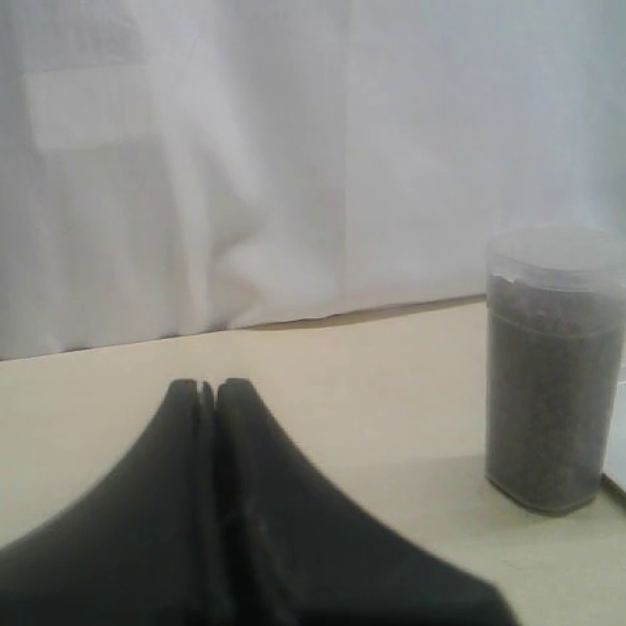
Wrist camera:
the container near <554, 372> max extent ... 7.5 inches
